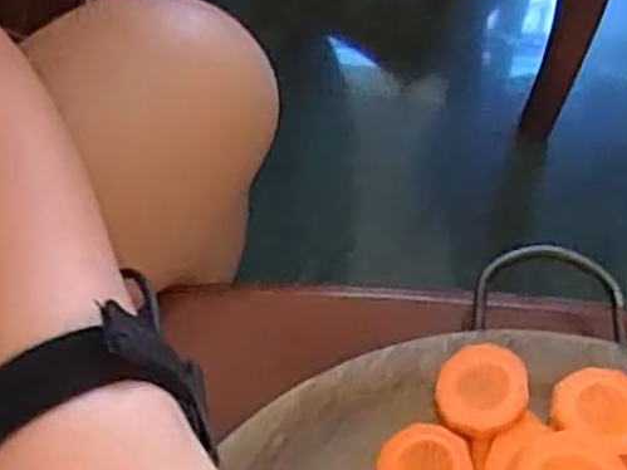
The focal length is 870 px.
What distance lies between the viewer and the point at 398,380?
36.8cm

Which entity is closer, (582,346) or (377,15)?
(582,346)

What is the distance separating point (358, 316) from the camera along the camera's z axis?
43.3 centimetres

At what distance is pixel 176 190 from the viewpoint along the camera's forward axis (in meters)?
0.44

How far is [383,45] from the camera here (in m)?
1.21

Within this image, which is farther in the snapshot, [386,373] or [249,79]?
[249,79]

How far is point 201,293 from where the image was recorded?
44.2cm

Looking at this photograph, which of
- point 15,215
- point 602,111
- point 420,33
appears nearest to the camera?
point 15,215

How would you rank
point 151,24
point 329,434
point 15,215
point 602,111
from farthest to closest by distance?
point 602,111
point 151,24
point 329,434
point 15,215

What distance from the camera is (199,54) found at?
42.1cm

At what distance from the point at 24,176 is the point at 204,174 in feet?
0.47

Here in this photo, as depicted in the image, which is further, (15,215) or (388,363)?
(388,363)

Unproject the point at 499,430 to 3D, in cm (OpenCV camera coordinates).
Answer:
(7.5, 7.9, 35.1)

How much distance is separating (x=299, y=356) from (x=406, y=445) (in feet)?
0.32

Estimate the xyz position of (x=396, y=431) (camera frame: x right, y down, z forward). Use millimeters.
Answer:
(34, 80, 355)

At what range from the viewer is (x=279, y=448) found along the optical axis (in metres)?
0.35

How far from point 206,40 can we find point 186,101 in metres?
0.03

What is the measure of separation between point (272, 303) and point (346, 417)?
9.5 centimetres

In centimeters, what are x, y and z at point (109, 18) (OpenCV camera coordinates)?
(-9.5, -10.2, 40.6)

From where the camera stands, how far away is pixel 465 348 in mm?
373

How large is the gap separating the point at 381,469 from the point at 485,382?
0.187 ft

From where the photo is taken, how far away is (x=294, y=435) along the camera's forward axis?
358 mm

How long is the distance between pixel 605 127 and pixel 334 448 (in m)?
0.85
